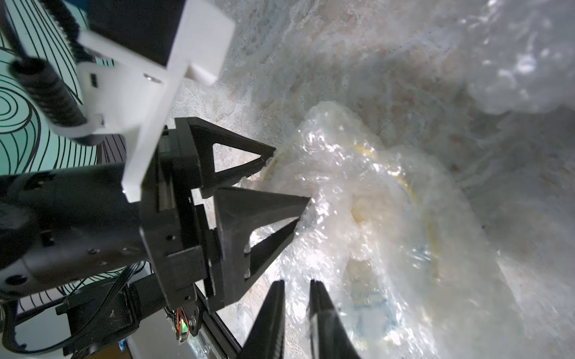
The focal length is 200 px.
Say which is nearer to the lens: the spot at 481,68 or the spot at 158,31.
the spot at 158,31

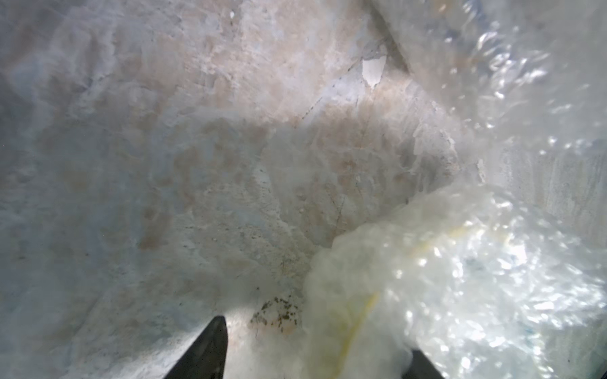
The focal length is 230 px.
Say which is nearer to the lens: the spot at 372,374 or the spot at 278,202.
the spot at 372,374

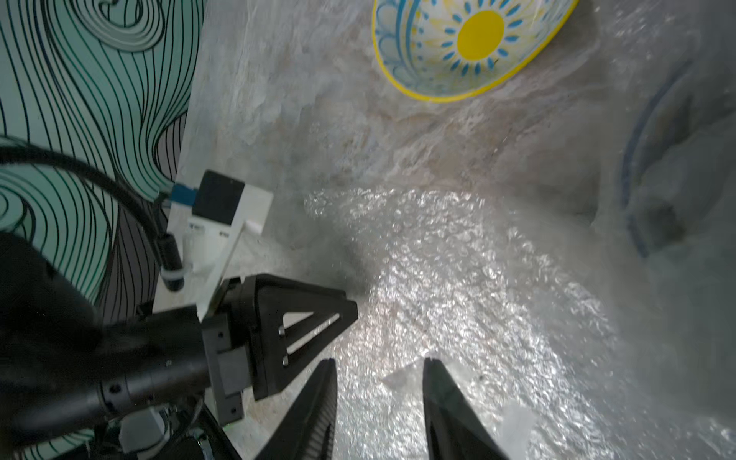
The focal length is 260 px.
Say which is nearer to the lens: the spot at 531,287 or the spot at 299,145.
the spot at 531,287

